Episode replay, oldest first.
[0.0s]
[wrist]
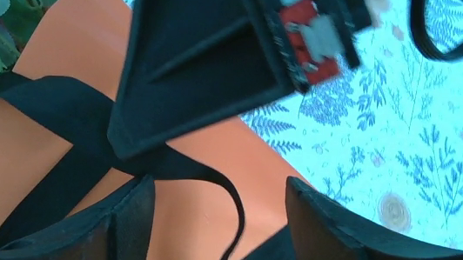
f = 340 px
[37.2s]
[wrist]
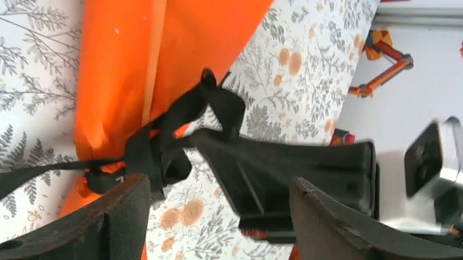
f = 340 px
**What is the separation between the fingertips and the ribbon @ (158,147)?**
Estimated at 15.8cm.

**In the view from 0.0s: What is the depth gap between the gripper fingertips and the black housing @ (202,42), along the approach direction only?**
Around 1.0cm forward.

